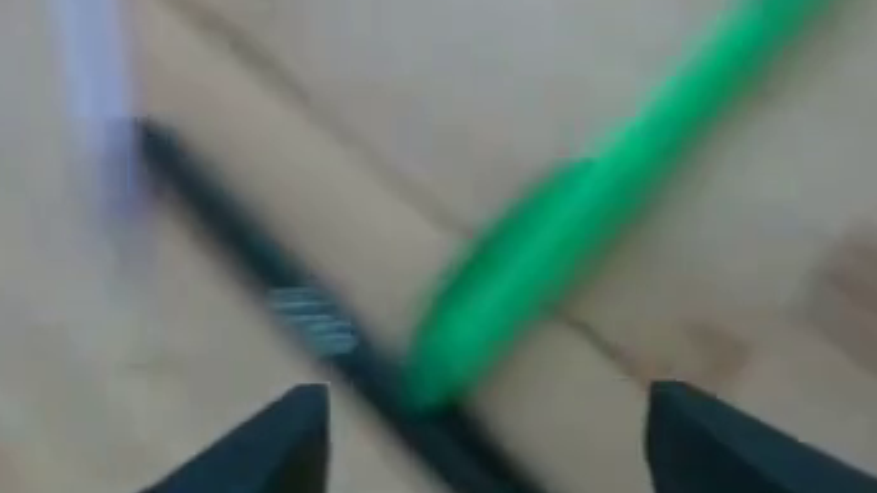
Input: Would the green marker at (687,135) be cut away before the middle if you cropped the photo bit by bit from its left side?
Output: No.
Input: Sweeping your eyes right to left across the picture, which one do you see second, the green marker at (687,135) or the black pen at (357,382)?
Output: The black pen.
